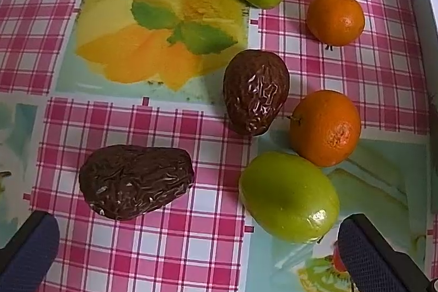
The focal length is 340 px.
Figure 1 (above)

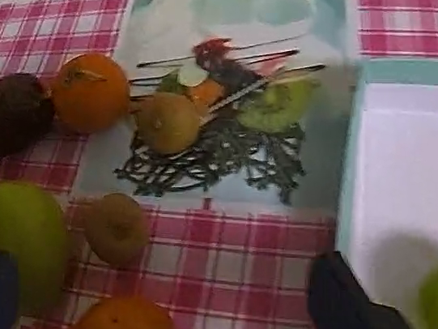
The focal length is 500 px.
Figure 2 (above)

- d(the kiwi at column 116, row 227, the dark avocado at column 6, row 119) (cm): 8
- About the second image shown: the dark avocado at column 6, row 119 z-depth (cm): 22
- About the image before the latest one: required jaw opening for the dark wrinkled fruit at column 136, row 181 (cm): 3
